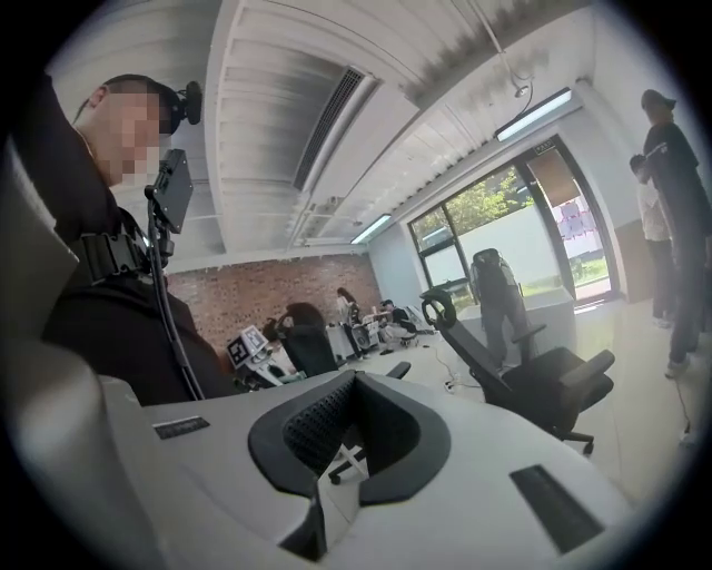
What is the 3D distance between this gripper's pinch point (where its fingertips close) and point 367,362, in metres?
4.38

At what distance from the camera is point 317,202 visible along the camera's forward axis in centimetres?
302.2

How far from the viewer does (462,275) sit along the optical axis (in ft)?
13.60

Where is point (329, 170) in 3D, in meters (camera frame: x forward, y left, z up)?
(2.318, 0.348, 1.724)

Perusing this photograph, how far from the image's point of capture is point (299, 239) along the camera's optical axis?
4.55m

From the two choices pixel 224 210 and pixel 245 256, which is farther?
pixel 245 256

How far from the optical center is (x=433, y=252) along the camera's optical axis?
15.647 feet

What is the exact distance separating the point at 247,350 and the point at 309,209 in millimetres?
3426

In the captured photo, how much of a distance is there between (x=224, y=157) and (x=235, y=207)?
128.5 centimetres

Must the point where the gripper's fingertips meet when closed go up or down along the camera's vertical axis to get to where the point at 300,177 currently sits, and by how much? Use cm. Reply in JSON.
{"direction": "up", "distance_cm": 169.8}

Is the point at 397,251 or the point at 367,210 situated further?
the point at 397,251

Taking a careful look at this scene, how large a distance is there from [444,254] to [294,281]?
452.4 cm

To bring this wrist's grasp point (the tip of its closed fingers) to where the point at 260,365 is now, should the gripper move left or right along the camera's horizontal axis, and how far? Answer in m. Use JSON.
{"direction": "left", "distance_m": 0.262}

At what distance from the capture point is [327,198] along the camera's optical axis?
9.866 ft

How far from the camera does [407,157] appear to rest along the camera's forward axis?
2890mm

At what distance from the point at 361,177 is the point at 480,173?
10.238 feet

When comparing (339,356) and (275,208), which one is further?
(339,356)

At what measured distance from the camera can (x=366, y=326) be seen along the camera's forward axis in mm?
4444

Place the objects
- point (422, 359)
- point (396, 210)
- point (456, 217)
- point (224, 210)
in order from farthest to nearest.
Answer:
1. point (396, 210)
2. point (456, 217)
3. point (422, 359)
4. point (224, 210)

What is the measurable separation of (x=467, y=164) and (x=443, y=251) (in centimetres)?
241.8

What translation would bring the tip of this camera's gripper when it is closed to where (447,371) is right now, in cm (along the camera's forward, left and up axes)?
(229.7, -161.6, -145.7)

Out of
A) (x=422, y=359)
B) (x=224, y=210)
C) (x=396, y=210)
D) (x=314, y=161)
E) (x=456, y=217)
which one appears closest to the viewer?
(x=314, y=161)

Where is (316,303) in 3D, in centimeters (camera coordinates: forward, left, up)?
(505.8, 110.0, -66.5)

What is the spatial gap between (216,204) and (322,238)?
3.18m

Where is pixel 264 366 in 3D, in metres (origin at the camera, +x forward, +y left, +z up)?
(0.434, 0.261, -0.253)

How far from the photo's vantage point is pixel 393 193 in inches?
160.71

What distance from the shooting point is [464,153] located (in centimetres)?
285.4
